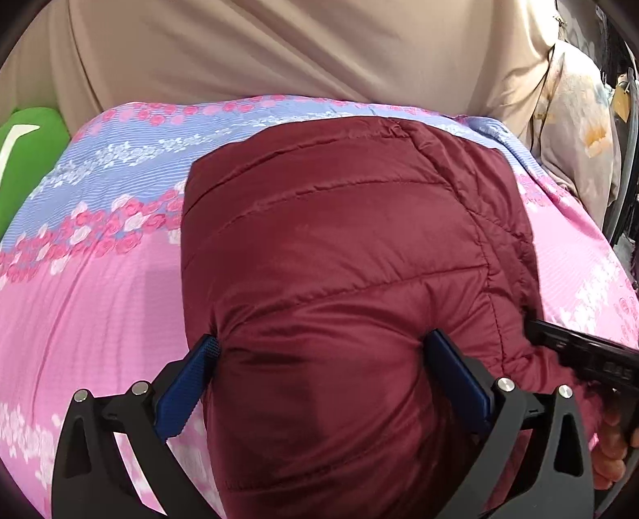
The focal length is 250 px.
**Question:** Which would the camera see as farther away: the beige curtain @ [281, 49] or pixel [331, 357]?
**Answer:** The beige curtain @ [281, 49].

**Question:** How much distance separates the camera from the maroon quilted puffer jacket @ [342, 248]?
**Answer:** 9.9 centimeters.

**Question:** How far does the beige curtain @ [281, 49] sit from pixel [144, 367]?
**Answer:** 54.9 centimeters.

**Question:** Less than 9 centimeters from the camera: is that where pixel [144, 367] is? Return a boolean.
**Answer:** False

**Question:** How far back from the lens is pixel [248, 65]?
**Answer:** 38.1 centimeters.

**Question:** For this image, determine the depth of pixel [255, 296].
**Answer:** 9.1 centimeters.

